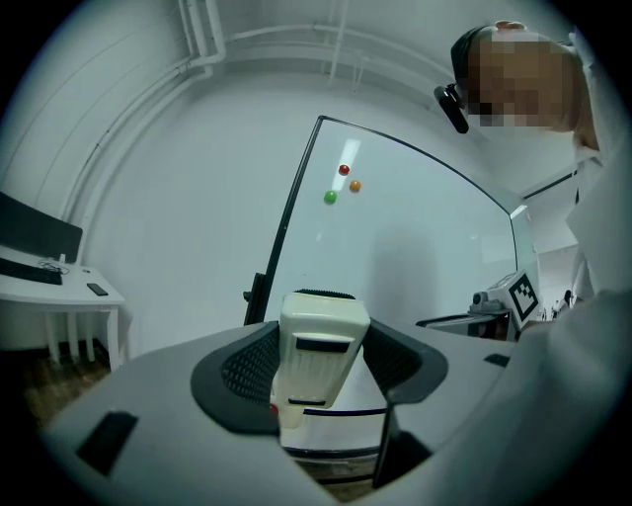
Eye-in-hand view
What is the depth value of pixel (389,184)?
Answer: I'd estimate 0.396 m.
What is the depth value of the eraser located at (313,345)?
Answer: I'd estimate 0.077 m.
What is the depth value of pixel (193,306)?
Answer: I'd estimate 0.293 m.
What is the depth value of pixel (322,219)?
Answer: I'd estimate 0.357 m.
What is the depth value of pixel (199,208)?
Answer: I'd estimate 0.340 m.
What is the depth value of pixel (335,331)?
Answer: I'd estimate 0.077 m.
